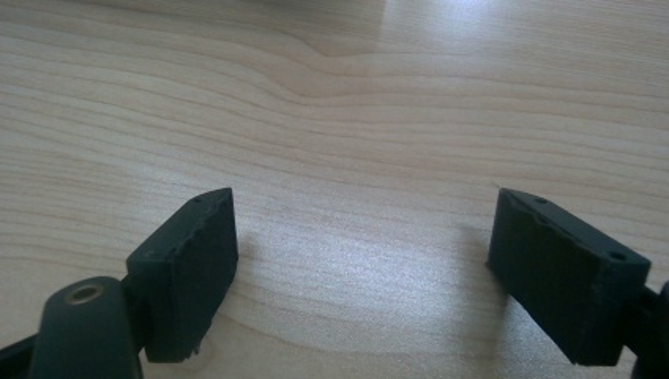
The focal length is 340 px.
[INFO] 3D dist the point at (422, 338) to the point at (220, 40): 6 inches
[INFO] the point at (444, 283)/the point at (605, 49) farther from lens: The point at (605, 49)
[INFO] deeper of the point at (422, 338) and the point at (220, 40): The point at (220, 40)
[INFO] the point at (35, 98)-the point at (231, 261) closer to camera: The point at (231, 261)
